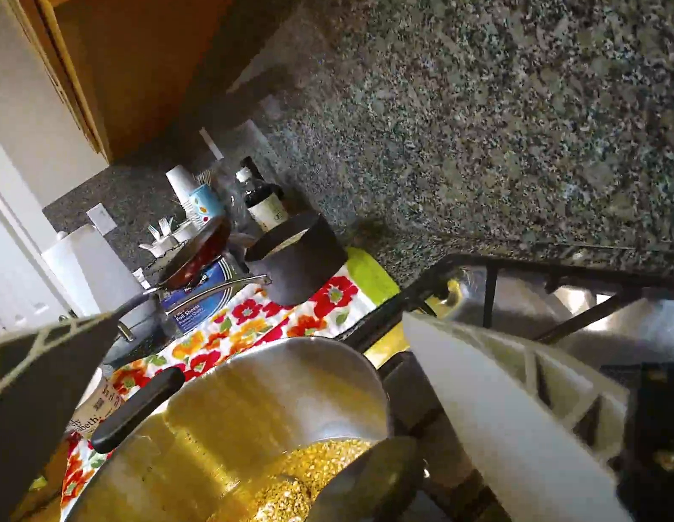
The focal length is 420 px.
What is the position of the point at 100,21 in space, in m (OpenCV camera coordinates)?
(-0.255, -0.263, 0.379)

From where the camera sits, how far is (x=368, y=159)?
0.614 metres

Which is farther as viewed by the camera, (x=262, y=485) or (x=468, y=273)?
(x=468, y=273)

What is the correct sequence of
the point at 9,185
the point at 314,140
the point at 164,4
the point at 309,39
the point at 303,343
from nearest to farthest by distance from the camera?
the point at 303,343, the point at 164,4, the point at 309,39, the point at 314,140, the point at 9,185

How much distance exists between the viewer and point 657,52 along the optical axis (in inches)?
9.90

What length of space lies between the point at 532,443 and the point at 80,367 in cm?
8.9

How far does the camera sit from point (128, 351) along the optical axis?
77.7 cm

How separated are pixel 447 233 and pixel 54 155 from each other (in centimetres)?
149.1

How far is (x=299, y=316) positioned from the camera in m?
0.569

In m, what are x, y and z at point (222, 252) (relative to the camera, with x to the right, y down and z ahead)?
(-0.217, -0.012, 0.784)

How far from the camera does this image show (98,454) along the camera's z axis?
53.4 cm

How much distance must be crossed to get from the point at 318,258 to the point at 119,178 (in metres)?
1.223

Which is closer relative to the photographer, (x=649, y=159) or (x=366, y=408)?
(x=366, y=408)

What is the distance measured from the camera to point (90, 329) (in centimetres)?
8.5

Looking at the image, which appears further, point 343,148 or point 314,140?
point 314,140

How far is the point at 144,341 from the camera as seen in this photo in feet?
2.617

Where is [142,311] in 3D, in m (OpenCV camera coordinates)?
(-0.444, 0.126, 0.911)

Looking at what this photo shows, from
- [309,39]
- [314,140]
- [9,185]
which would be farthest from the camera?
[9,185]

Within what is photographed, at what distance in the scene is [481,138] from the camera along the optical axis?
43.0 centimetres

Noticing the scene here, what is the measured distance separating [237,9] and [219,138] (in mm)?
538

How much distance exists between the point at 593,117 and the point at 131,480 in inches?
17.00

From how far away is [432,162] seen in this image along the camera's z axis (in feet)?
1.684

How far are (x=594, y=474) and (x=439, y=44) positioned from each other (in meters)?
0.407
